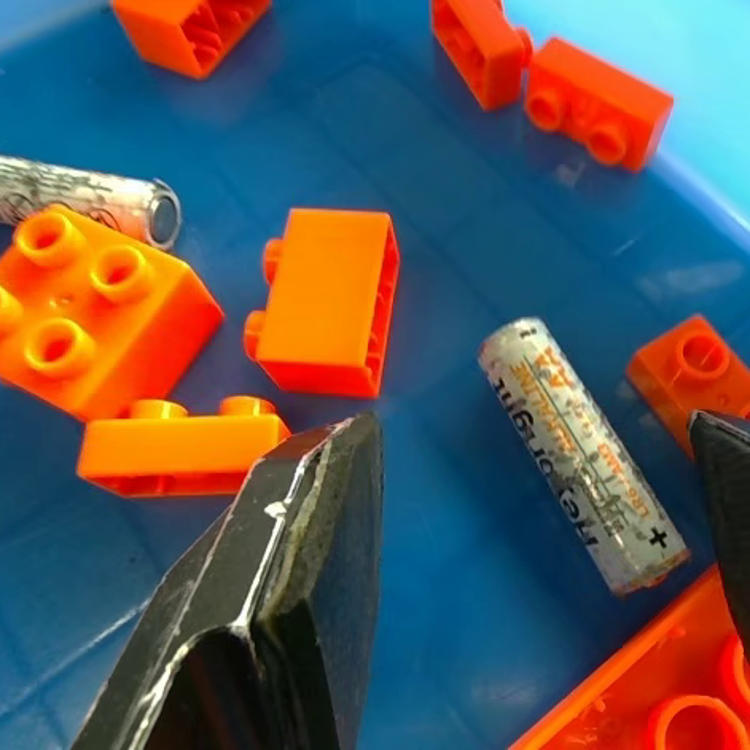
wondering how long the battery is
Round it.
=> 0.05 m
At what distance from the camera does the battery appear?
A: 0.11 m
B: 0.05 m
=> A: 0.11 m
